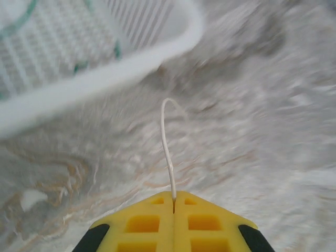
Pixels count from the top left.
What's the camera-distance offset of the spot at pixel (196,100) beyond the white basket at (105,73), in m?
0.133 meters

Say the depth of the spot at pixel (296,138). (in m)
0.282 meters

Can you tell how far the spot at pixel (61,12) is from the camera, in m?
0.255 meters

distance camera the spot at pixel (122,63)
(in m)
0.138 meters

